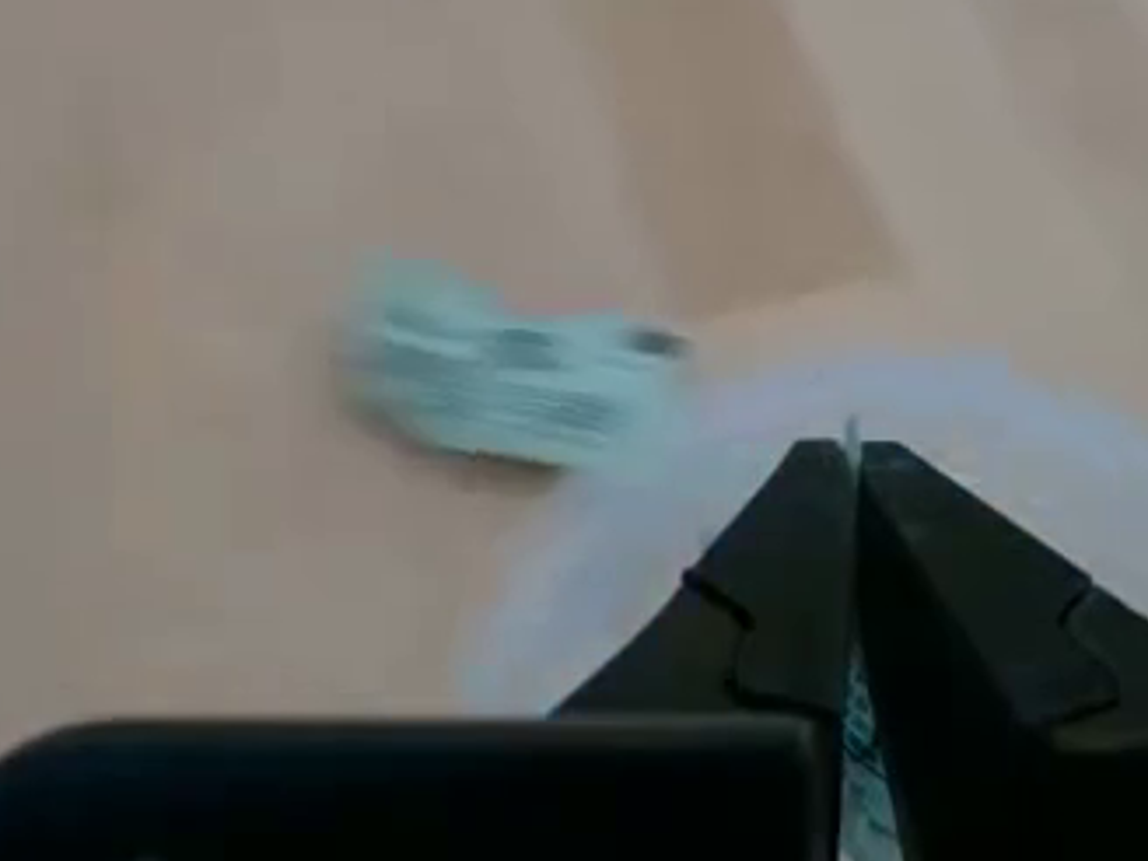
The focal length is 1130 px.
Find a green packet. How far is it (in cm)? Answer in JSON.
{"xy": [505, 386], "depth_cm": 17.9}
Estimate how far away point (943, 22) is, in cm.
25.3
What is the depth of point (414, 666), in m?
0.155
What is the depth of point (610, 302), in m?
0.194
